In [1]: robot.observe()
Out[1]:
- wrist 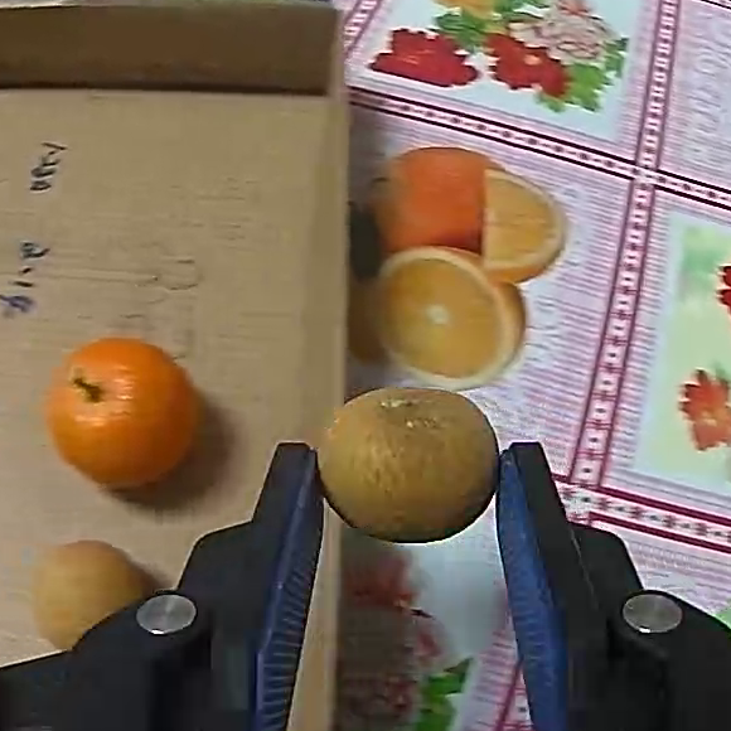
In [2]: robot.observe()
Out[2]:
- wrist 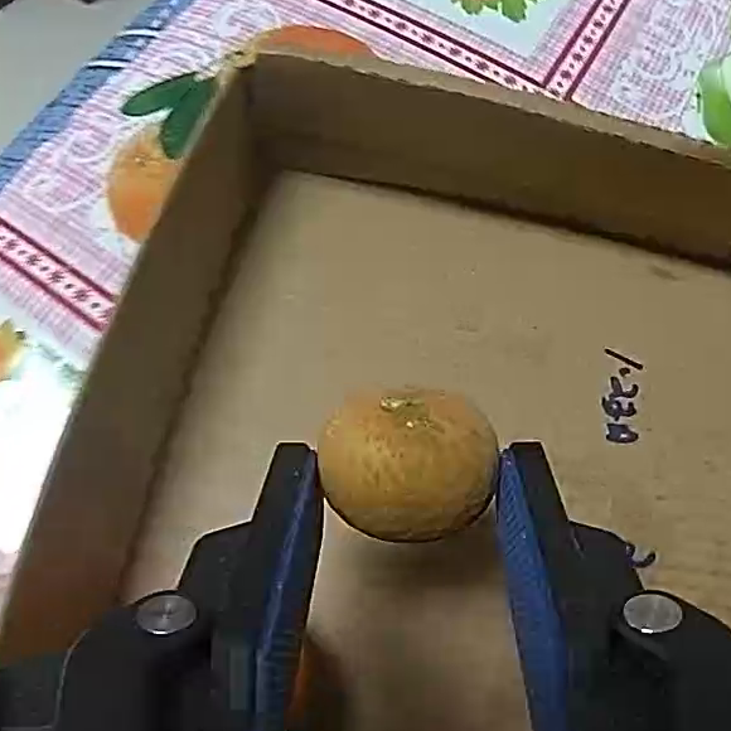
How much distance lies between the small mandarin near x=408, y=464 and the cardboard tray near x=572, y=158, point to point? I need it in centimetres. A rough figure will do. 9 centimetres
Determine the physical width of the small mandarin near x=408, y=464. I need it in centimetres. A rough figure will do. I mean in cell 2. 3 centimetres
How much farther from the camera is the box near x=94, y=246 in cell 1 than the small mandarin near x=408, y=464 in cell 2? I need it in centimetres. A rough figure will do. 11 centimetres
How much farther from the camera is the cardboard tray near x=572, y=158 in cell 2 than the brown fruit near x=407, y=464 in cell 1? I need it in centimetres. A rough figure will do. 6 centimetres
